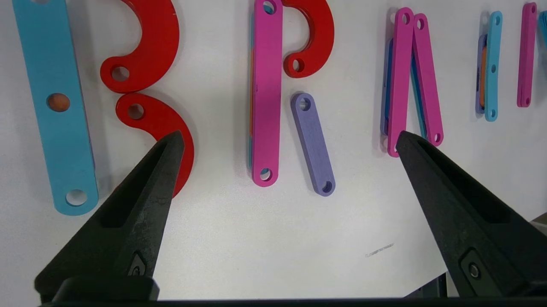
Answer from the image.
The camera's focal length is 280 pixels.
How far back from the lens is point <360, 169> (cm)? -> 25.2 centimeters.
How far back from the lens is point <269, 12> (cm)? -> 18.5 centimeters.
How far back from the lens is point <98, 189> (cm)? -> 16.1 centimeters.
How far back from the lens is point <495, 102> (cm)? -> 32.0 centimeters.
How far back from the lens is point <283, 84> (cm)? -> 20.5 centimeters.
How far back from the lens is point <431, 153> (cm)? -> 10.2 centimeters.
